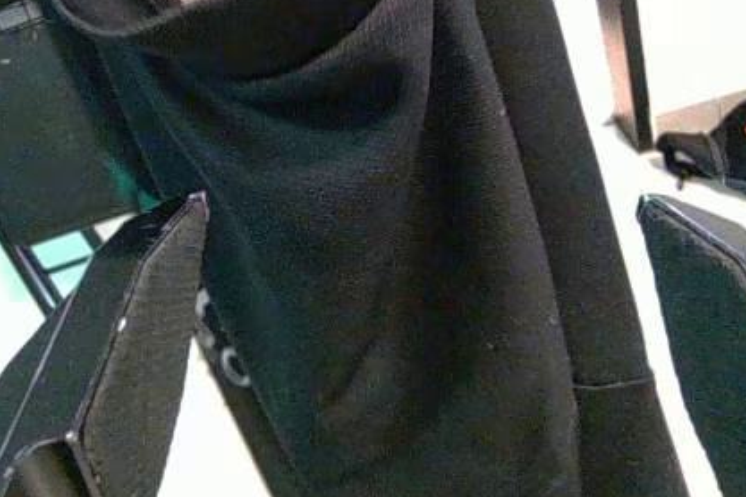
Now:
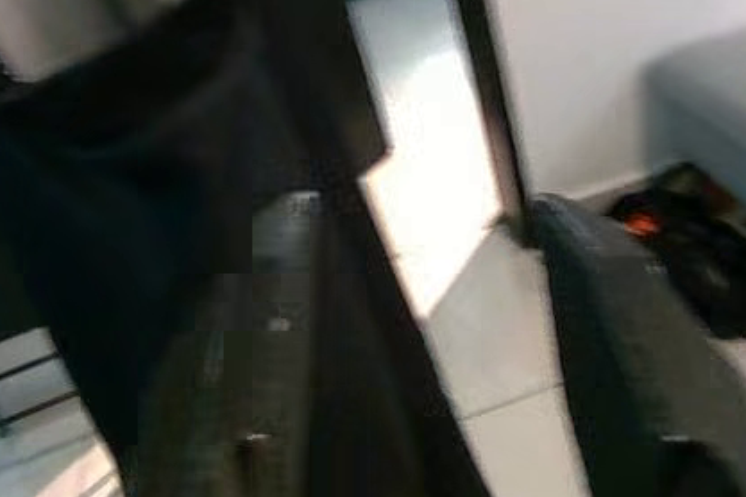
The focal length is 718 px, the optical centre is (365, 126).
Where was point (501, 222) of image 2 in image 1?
[613, 122]
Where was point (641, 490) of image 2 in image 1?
on the gripper
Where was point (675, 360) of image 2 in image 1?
on the gripper
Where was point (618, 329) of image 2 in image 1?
on the gripper
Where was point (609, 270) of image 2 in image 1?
on the gripper
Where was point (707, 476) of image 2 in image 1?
on the gripper
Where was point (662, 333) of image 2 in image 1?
on the gripper
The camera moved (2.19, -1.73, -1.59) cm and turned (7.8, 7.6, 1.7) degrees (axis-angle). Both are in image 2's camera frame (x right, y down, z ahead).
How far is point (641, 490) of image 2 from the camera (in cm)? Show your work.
Match in image 1: it moves with the camera, so can't triangulate
Depth by eye ≈ 6.8 cm
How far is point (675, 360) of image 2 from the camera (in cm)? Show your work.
Match in image 1: it moves with the camera, so can't triangulate
Depth by eye ≈ 7.3 cm
